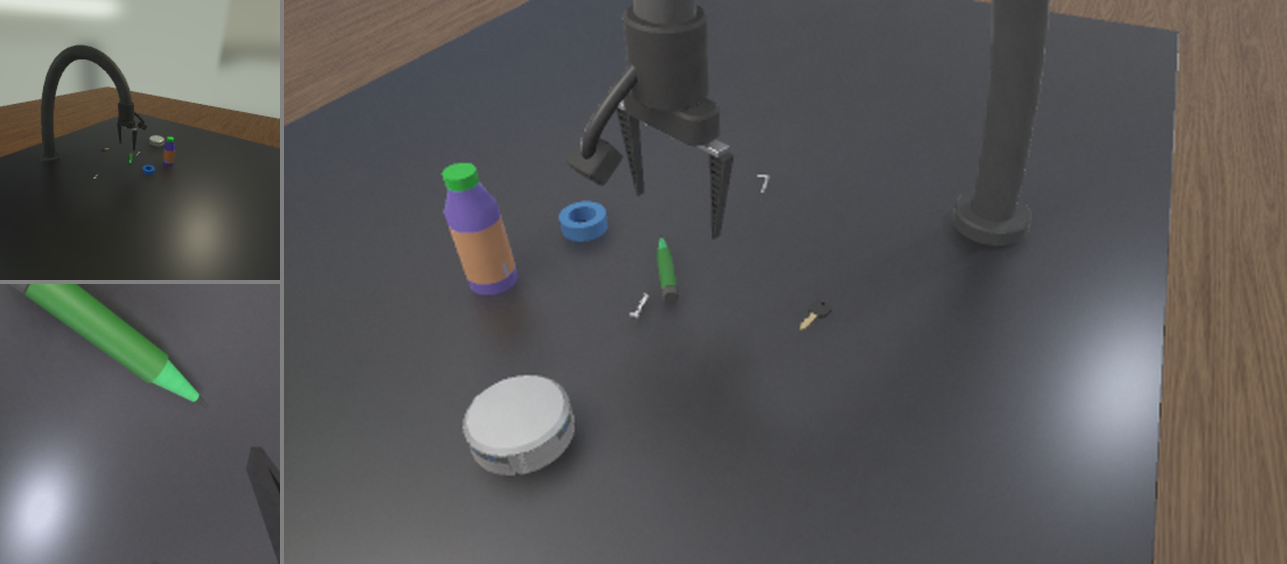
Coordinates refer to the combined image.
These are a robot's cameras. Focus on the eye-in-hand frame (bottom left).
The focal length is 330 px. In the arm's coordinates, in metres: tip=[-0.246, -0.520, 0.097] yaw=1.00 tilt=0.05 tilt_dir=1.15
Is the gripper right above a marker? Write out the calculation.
Marker: at (93, 320)
Where the gripper would land: (98, 362)
Offset right in the picture ≈ 0.002 m
Offset up in the picture ≈ 0.025 m
Picture right, in the arm's axes = (cos(yaw), sin(yaw)) = (cos(1.00), sin(1.00)) = (0.540, 0.841)
Picture up, in the arm's axes = (-sin(yaw), cos(yaw)) = (-0.841, 0.540)
Move = offset right * picture right + offset up * picture up = 0.002 * (0.540, 0.841) + 0.025 * (-0.841, 0.540) = (-0.020, 0.015) m
Target = tip + move = (-0.246, -0.520) + (-0.020, 0.015) = (-0.266, -0.505) m
Distance to move = sqrt((-0.020)^2 + 0.015^2) = 0.025 m
Lined up (within 0.02 m)? 0.025 >= 0.02, so no
